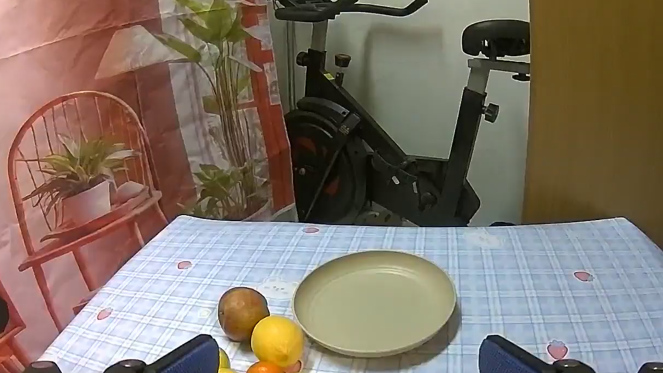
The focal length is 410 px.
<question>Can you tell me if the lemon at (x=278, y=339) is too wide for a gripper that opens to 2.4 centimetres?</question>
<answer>yes</answer>
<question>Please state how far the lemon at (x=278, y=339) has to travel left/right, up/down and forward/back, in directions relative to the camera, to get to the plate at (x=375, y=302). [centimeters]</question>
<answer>right 10.5, up 2.3, forward 10.1</answer>
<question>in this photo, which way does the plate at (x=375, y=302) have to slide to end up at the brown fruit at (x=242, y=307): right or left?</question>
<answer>left</answer>
